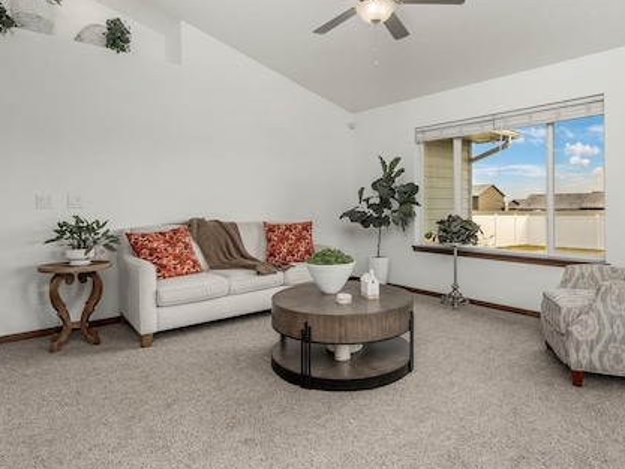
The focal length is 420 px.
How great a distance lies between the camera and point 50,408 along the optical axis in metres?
2.61

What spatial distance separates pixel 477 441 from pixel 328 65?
4235mm

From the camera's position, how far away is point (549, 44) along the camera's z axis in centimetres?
360

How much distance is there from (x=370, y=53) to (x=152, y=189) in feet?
9.19

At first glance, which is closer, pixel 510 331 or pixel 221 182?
pixel 510 331

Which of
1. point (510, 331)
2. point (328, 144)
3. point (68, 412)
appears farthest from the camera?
point (328, 144)

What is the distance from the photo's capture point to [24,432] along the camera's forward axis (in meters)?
2.35

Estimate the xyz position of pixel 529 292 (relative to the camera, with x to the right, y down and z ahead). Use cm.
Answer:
(227, 60, 424)

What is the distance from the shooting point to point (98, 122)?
4273 millimetres

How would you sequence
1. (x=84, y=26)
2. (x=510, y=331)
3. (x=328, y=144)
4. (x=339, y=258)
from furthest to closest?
1. (x=328, y=144)
2. (x=84, y=26)
3. (x=510, y=331)
4. (x=339, y=258)

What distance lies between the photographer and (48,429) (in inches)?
93.3

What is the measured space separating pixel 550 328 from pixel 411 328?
1.06m

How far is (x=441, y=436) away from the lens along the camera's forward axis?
2.11 meters

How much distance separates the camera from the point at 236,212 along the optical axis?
5.22 m

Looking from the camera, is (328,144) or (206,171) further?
(328,144)

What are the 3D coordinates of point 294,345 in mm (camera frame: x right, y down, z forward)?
(-125, 852, 3349)

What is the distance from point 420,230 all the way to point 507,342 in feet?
7.44

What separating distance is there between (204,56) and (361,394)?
4094mm

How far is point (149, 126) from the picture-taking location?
179 inches

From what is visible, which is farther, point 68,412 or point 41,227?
point 41,227

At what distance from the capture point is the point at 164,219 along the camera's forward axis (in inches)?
186

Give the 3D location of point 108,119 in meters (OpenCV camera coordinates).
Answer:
(-2.03, -1.18, 4.33)

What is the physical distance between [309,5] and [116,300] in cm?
348
